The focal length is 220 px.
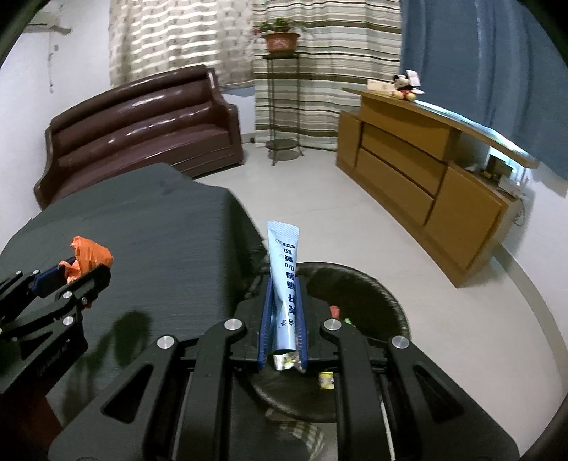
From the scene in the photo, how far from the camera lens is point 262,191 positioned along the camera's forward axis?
1.45m

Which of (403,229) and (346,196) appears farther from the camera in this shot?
(346,196)

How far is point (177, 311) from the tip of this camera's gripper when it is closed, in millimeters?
112

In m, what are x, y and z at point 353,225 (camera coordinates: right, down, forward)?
(0.376, -0.022, 1.154)

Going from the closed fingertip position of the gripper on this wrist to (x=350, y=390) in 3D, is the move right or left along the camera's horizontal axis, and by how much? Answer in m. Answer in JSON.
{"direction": "right", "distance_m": 0.017}

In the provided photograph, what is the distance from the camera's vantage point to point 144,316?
16.2cm

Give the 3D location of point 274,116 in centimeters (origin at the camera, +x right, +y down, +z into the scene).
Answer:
(-9.3, -104.4, 182.4)

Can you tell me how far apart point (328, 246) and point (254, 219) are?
447 millimetres

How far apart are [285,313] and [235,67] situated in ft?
7.50

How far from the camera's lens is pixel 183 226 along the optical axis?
0.867 ft

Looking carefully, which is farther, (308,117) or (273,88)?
(308,117)

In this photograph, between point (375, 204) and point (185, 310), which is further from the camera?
point (375, 204)

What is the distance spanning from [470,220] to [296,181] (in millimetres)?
1150

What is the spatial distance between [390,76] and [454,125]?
1132 mm

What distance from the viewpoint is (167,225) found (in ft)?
0.88

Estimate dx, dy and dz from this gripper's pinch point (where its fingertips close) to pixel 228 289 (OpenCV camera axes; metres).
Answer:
(-0.055, 0.021, 0.071)

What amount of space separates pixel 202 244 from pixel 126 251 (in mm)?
113

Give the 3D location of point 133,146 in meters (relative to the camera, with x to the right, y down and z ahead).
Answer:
(-1.318, -0.726, 1.474)

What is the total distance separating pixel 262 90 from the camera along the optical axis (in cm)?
178.1

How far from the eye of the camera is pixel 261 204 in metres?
1.33

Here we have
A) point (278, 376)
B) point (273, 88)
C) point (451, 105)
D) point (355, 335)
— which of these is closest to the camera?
point (355, 335)

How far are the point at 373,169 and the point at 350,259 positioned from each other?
2.049 ft

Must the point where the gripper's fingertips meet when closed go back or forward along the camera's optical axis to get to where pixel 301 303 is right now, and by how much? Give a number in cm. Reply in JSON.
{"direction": "back", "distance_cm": 3.4}

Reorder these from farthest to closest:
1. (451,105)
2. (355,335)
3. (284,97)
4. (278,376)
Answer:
(284,97), (451,105), (278,376), (355,335)

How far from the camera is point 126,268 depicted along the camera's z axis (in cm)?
20.6

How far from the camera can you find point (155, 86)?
1.42m

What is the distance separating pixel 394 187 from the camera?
1.10 metres
